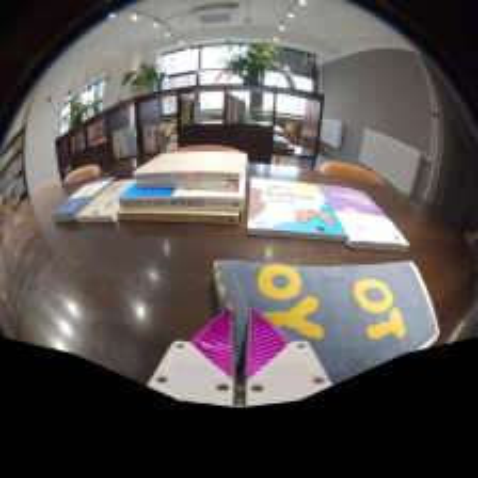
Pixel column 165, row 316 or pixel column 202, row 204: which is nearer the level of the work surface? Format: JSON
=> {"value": "pixel column 165, row 316"}
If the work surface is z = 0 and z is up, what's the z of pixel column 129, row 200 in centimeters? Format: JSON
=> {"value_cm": 4.4}
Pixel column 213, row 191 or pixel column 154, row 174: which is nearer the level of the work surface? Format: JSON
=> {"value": "pixel column 213, row 191"}
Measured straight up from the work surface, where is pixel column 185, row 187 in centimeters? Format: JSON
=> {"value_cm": 5.4}
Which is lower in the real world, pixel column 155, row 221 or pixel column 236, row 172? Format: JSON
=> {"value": "pixel column 155, row 221"}
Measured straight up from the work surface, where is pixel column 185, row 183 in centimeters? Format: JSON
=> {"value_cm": 6.2}
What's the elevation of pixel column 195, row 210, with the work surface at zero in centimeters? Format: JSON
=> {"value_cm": 2.3}
